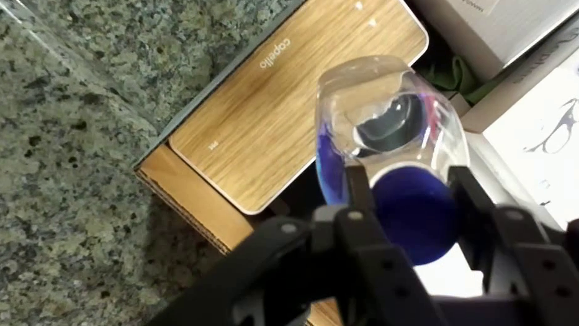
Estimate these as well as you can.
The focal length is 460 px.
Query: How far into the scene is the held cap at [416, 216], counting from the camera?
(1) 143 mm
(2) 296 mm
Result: 1
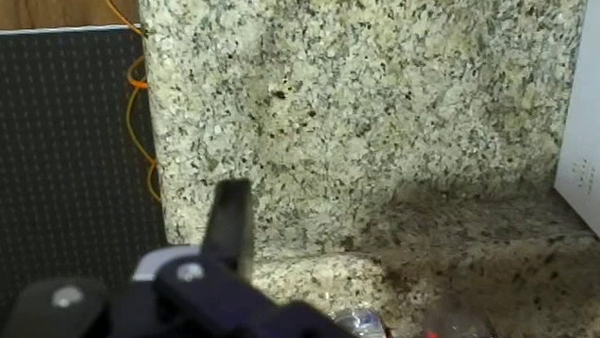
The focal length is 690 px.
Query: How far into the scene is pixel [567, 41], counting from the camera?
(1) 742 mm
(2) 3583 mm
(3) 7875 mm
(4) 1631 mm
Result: 1
